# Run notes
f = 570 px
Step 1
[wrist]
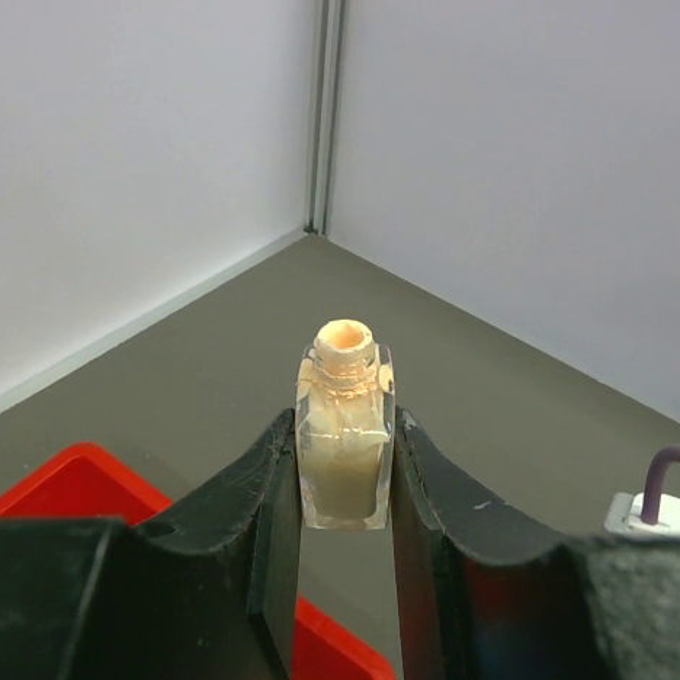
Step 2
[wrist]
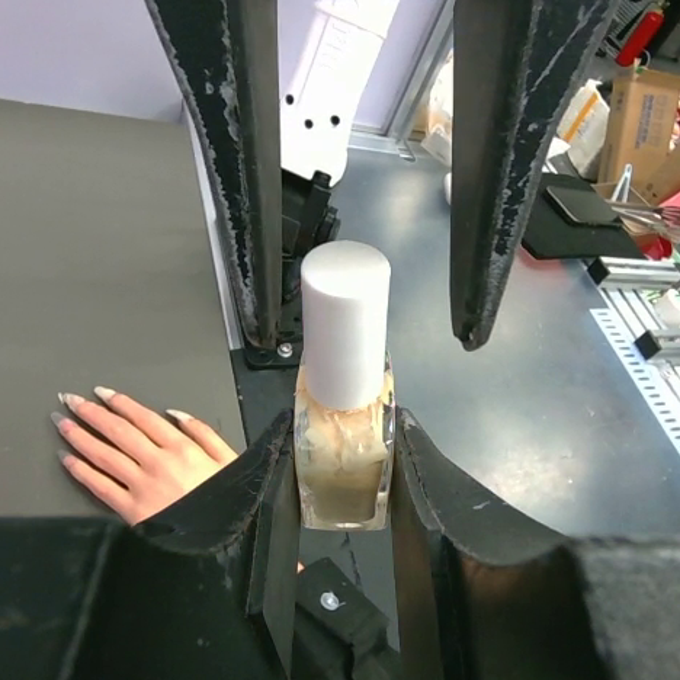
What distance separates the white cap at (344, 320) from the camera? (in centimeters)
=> 9.5
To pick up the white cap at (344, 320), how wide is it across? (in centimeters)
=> 1.5
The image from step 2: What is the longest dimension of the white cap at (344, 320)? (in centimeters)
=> 3.2
